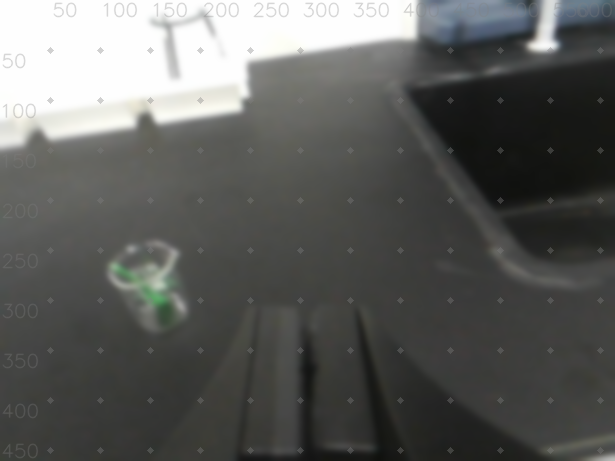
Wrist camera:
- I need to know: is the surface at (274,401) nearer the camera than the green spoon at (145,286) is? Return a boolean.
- True
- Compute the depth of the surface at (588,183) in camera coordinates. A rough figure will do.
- 86cm
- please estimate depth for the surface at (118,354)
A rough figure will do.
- 38cm
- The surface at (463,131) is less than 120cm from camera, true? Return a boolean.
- True
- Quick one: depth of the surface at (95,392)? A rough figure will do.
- 35cm
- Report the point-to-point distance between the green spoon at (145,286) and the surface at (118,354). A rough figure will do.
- 6cm
